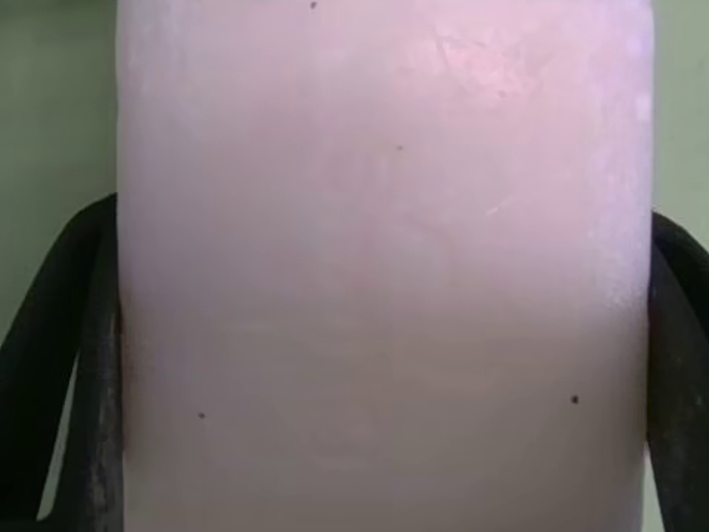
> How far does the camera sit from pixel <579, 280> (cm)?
11.5 centimetres
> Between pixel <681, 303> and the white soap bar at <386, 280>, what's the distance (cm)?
3.4 centimetres
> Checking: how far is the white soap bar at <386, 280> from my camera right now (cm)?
11.3 centimetres
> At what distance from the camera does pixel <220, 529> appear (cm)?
11.6 centimetres
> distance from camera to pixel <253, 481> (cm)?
11.5 centimetres
